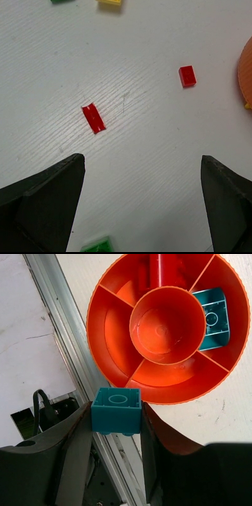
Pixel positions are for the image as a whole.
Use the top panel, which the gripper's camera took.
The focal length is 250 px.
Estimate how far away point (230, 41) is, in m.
0.34
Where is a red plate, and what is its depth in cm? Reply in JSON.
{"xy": [93, 118], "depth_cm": 29.3}
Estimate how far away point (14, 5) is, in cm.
31.0
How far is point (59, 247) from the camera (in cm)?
11.2
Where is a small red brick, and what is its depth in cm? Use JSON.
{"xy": [187, 76], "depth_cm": 31.6}
